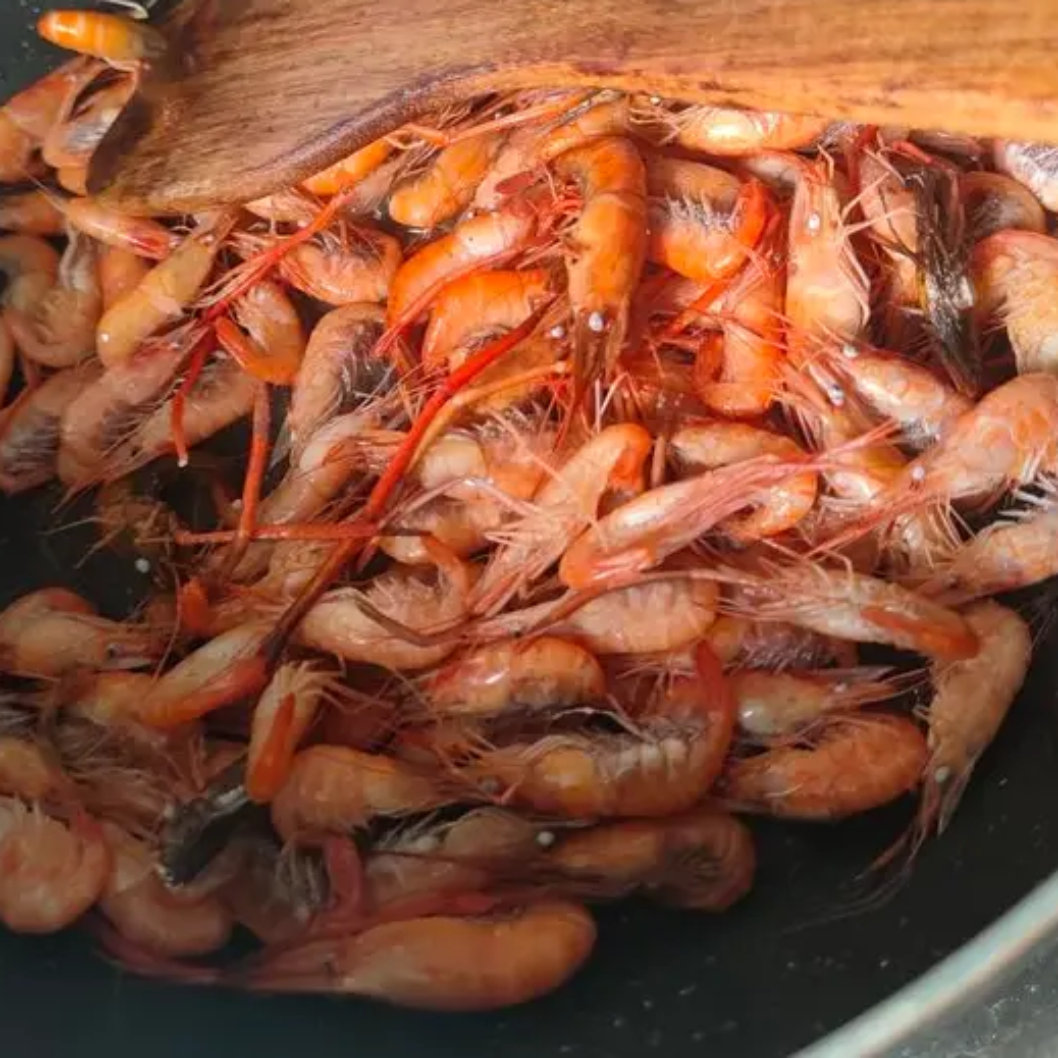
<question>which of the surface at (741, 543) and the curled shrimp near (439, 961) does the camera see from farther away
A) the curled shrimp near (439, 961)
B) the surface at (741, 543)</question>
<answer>B</answer>
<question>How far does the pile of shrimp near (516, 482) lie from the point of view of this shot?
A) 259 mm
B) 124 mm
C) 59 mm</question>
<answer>A</answer>
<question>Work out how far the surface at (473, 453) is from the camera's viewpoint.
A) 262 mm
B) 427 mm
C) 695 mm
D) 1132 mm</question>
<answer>A</answer>
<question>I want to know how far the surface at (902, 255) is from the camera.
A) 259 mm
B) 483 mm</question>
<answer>A</answer>
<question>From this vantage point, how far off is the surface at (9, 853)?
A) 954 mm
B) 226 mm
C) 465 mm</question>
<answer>B</answer>
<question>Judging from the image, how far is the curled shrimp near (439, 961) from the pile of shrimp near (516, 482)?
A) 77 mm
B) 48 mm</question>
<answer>A</answer>
